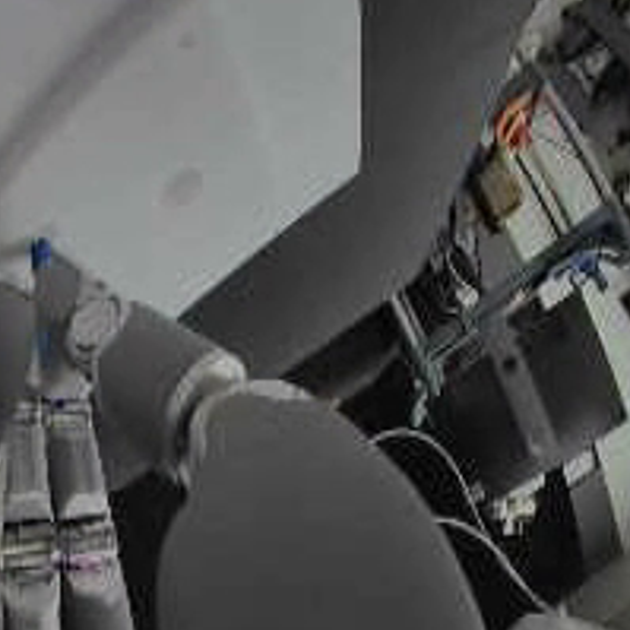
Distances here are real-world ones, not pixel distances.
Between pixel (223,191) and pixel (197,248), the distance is 3.4 cm.
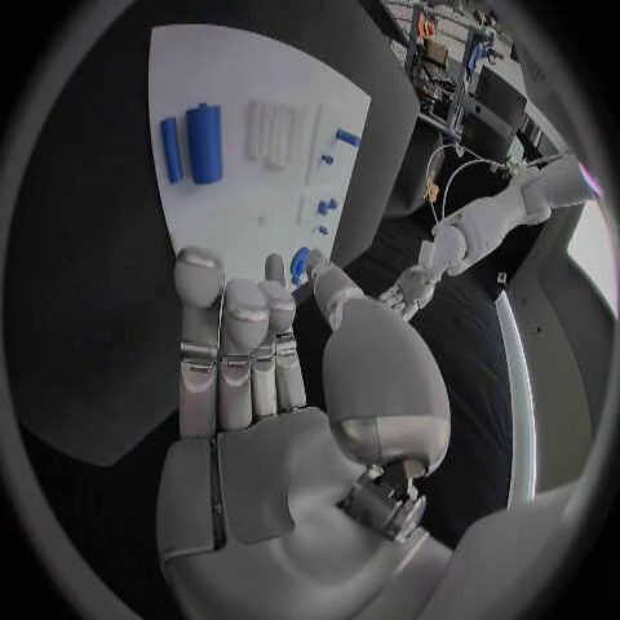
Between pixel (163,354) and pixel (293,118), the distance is 34.4 cm.
